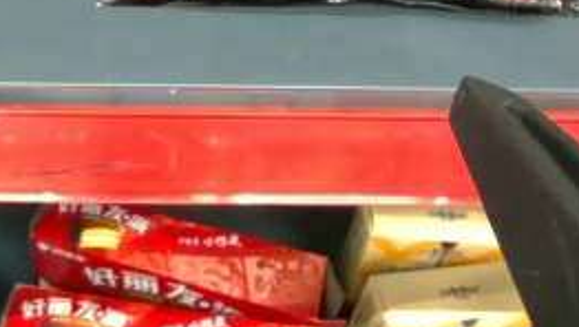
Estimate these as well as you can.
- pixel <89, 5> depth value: 12.1 in.
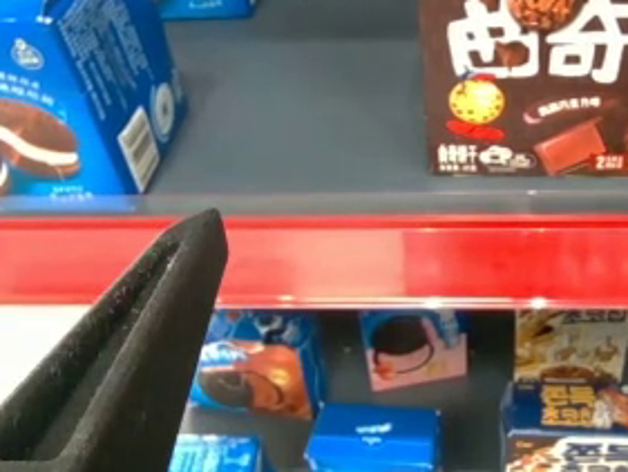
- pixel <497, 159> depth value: 11.6 in.
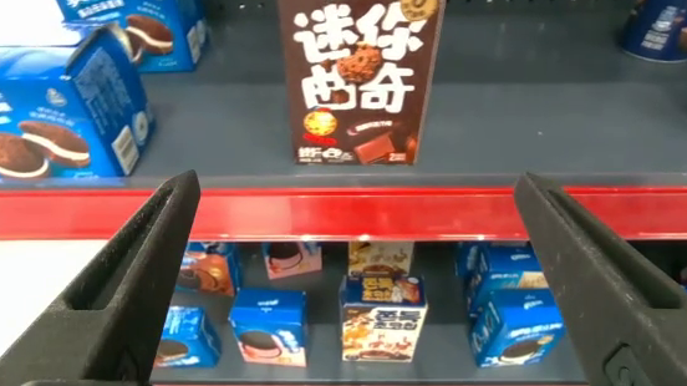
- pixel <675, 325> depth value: 2.9 in.
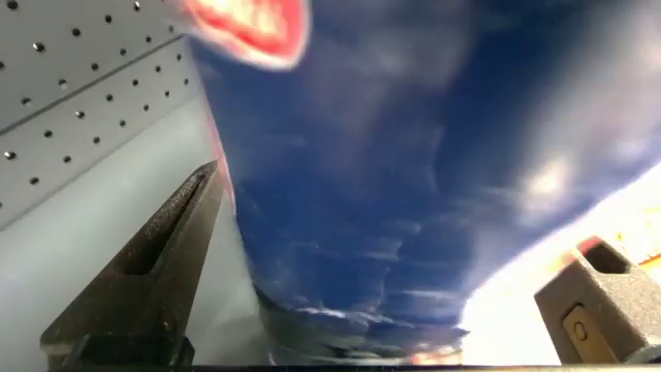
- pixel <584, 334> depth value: 3.1 in.
